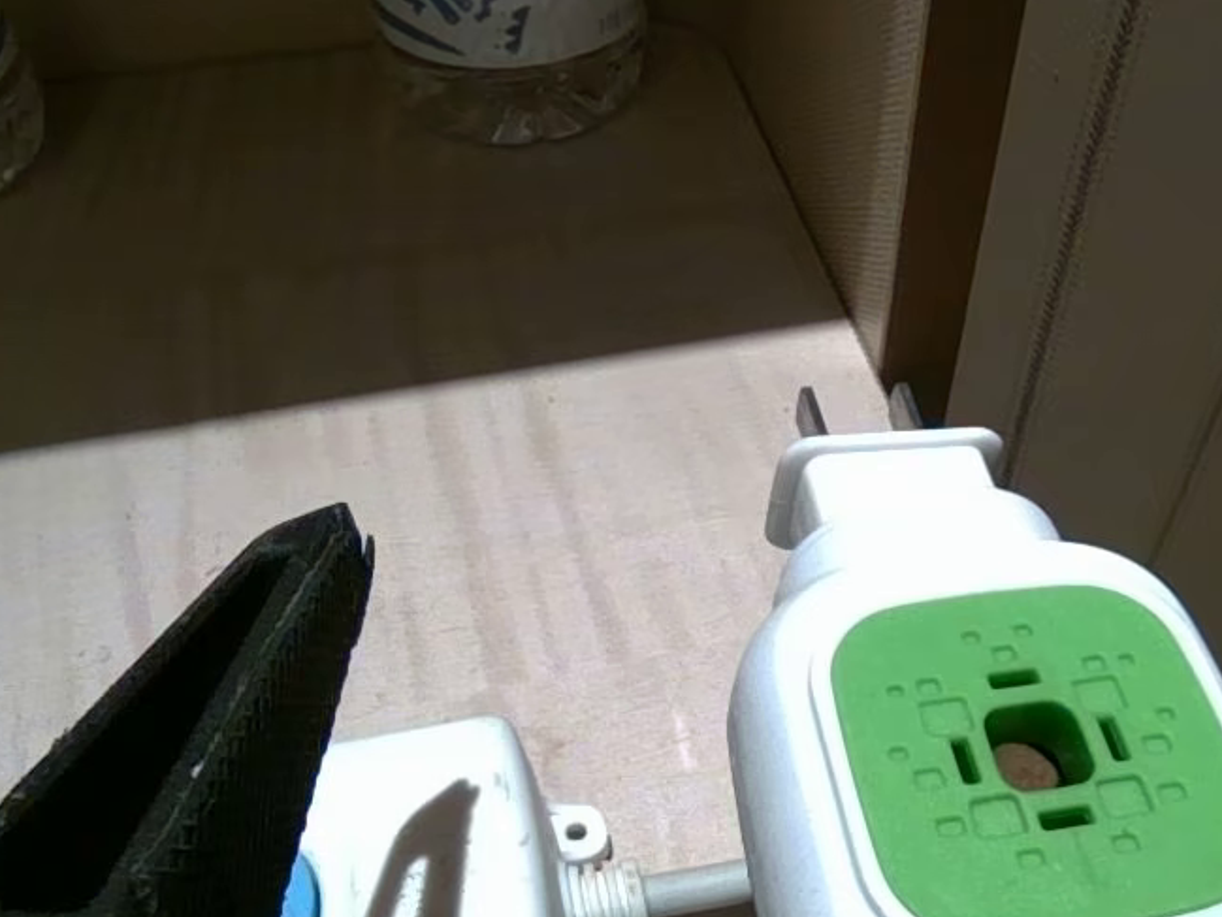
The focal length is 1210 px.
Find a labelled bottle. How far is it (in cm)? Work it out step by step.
Pixel: (505, 0)
Endpoints: (383, 36), (643, 36)
Apparent size = 643 - 383 = 260 px
True size ≈ 6.6 cm
Distance = focal length · true size / apparent size = 1210 · 6.6 / 260 = 30.7 cm
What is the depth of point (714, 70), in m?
0.34
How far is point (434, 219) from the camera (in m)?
0.30
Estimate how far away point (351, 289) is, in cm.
28.7
